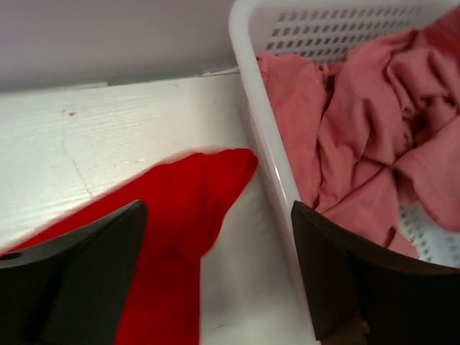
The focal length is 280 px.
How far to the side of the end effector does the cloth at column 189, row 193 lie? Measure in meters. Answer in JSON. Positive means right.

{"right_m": -0.029}

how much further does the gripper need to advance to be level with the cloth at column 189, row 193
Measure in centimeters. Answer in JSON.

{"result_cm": 5.9}

